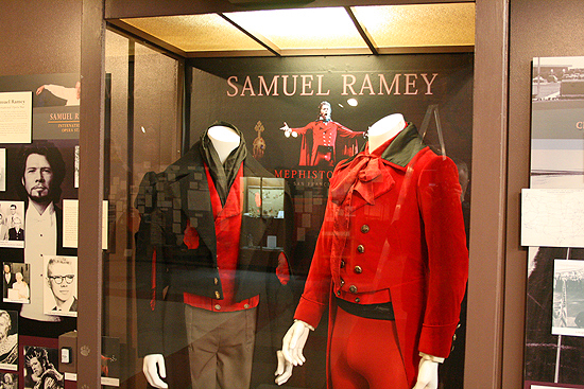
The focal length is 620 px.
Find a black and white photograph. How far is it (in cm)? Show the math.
Position in the image: (61, 285)
Edges: (59, 255), (61, 315)
Size in the image = √((61 − 59)² + (315 − 255)²) = 60 px
Physical size ≈ 26.7 cm
Depth = focal length × physical size / size in the image = 620 × 26.7 / 60 = 275.9 cm
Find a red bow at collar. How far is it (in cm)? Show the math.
Position in the image: (361, 179)
Edges: (330, 190), (388, 170)
Size in the image = √((388 − 330)² + (190 − 170)²) = 61 px
Physical size ≈ 18.9 cm
Depth = focal length × physical size / size in the image = 620 × 18.9 / 61 = 192.1 cm
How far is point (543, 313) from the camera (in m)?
2.272
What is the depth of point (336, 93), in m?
1.954
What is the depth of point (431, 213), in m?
1.849
